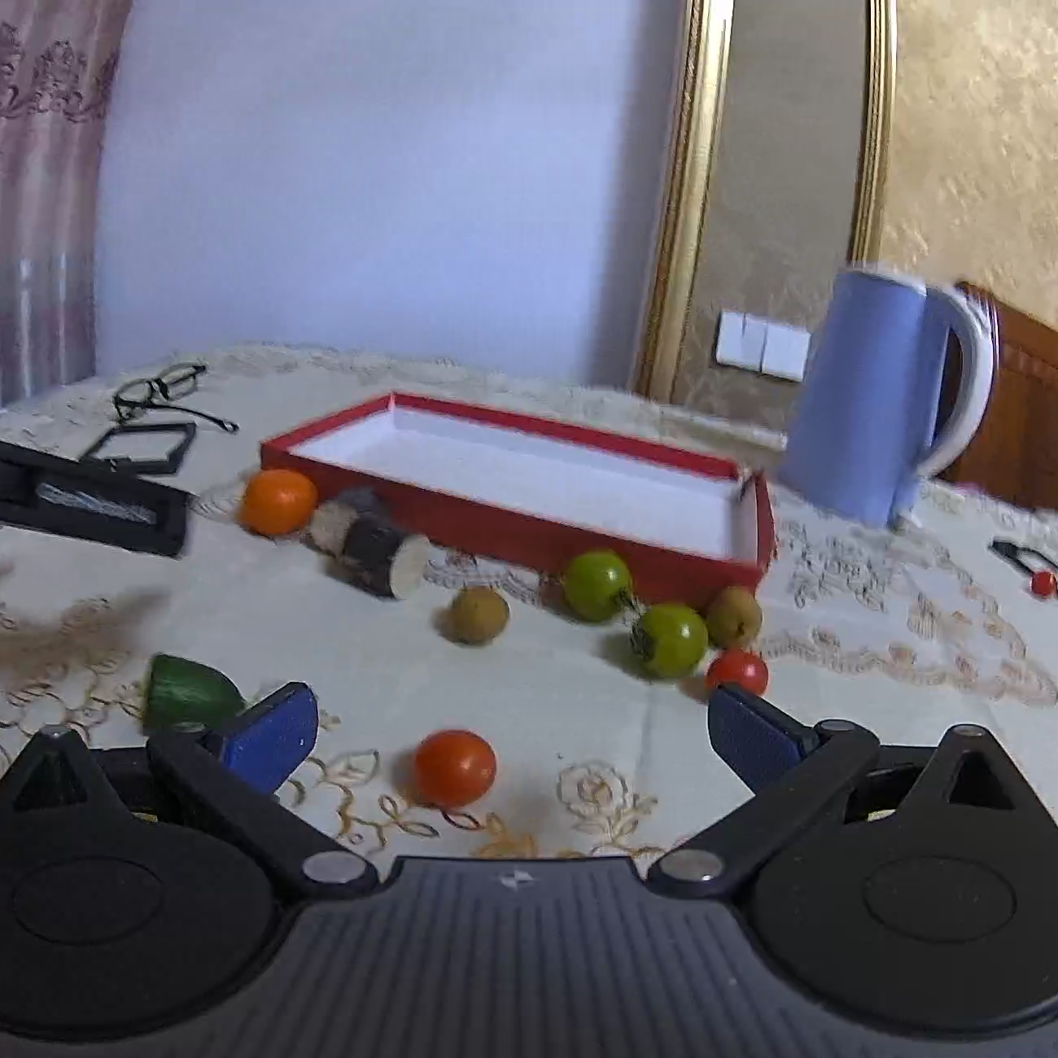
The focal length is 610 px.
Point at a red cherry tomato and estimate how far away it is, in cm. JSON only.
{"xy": [455, 766], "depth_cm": 17.7}
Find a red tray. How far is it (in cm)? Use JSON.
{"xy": [527, 490], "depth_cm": 43.1}
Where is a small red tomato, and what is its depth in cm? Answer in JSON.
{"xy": [740, 662], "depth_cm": 24.2}
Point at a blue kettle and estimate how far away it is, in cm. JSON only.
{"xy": [862, 446], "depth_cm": 47.4}
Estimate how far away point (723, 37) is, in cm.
72.9
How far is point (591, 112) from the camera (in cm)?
89.5
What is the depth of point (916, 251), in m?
0.890
